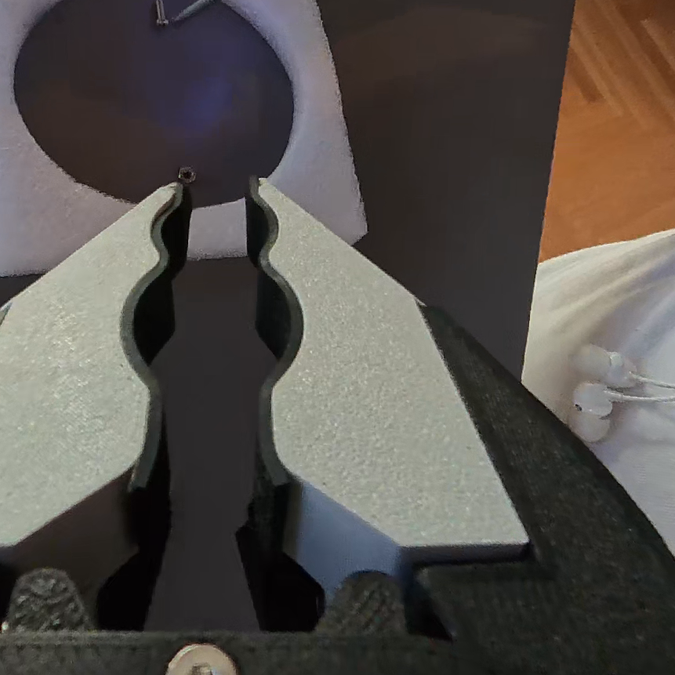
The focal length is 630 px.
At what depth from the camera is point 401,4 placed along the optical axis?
0.246 metres

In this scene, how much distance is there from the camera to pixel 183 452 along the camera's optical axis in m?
0.179

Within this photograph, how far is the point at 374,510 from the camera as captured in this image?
7.2cm

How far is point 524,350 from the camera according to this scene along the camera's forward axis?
0.237m

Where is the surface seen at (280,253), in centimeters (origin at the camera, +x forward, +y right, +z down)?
(10.6, -1.0, -1.5)

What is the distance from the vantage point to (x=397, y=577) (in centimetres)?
6.9

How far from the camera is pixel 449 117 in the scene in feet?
0.803

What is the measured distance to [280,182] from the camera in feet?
0.641

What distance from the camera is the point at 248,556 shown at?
183 mm

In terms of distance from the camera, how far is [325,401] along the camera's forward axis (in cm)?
8.3
